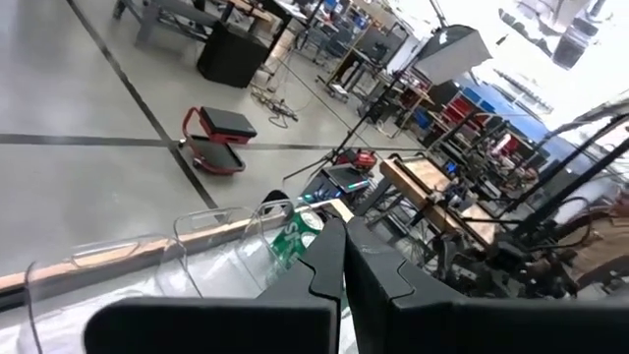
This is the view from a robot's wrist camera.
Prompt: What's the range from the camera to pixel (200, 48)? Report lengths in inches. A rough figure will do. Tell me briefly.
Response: The z-distance from the camera to pixel (200, 48) is 154in.

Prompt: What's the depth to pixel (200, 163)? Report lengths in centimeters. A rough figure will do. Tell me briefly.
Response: The camera sees pixel (200, 163) at a depth of 221cm.

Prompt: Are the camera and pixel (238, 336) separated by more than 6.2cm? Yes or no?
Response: No.

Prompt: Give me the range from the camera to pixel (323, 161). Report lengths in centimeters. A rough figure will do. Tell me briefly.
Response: Relative to the camera, pixel (323, 161) sits at a depth of 308cm.

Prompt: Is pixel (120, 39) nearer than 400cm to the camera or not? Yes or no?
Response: Yes.

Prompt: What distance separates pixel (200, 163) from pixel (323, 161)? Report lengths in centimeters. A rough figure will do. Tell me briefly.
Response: Between pixel (200, 163) and pixel (323, 161), the distance is 123cm.

